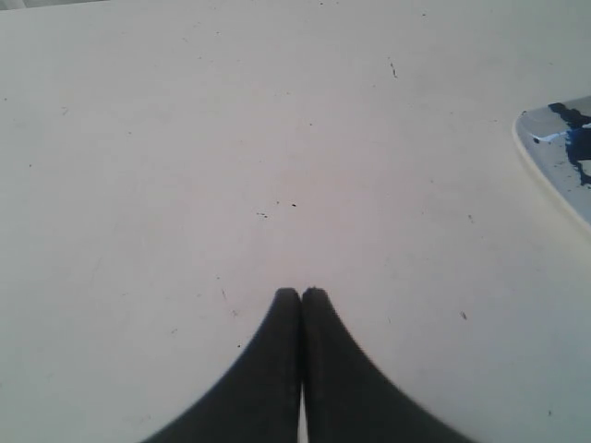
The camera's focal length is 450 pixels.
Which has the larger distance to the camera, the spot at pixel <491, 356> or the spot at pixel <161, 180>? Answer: The spot at pixel <161, 180>.
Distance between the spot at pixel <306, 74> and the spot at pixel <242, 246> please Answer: ~22.2 cm.
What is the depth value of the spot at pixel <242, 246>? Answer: ~29.2 cm.
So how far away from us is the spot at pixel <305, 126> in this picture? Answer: ~38.2 cm.
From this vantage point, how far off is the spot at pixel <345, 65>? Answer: ~45.4 cm.
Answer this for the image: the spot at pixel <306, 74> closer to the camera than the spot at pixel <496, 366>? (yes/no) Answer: No.
